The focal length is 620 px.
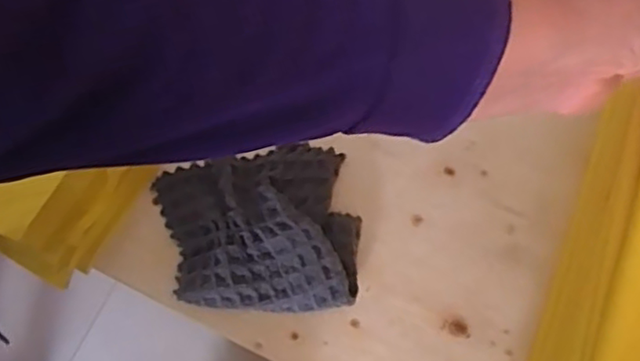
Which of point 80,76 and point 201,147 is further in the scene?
point 201,147

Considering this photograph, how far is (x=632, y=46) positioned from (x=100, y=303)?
0.746 m

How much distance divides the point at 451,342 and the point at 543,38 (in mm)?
220

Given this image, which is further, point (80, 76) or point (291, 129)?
point (291, 129)

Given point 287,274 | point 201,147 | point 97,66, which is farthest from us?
point 287,274

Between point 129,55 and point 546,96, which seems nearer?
point 129,55

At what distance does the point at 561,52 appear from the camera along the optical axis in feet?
0.888

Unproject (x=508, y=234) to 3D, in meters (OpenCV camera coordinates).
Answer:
(0.131, 0.037, 0.432)

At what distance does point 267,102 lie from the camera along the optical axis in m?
0.249

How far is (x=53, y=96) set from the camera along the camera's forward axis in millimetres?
221

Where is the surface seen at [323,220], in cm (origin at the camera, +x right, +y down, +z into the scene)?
(0.2, 2.8, 42.7)

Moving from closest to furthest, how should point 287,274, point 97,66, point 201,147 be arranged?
point 97,66, point 201,147, point 287,274

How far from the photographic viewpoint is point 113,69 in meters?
0.223

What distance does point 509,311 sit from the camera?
41.2 cm

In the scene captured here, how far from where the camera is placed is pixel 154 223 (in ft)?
1.444

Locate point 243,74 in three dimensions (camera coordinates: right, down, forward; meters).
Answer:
(-0.029, -0.040, 0.237)

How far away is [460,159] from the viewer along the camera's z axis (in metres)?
0.453

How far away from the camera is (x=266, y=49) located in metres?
0.233

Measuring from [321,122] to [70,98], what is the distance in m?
0.100

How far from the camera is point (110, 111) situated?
0.233 meters

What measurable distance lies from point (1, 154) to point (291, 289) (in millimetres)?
213

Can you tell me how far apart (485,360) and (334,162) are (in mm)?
166
